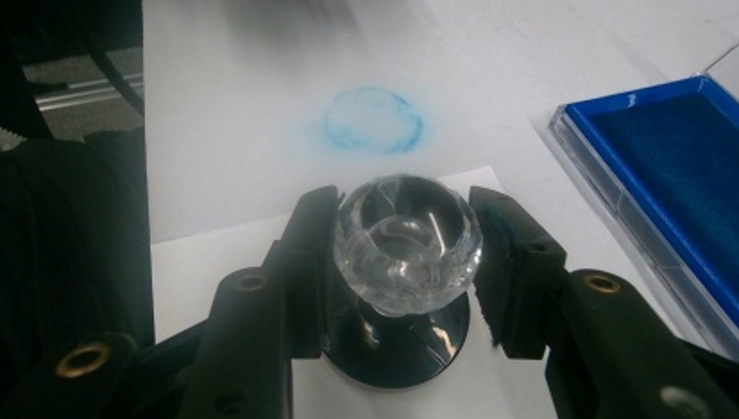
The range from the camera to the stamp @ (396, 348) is 11.2 centimeters.
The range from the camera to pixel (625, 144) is 17.2 centimeters.
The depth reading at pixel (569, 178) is 17.8 centimeters.
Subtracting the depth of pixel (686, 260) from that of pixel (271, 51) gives 7.5 centimeters.
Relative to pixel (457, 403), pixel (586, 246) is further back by 3.3 centimeters.
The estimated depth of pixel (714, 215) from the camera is 15.3 centimeters.
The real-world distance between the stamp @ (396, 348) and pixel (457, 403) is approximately 3.5 centimeters.
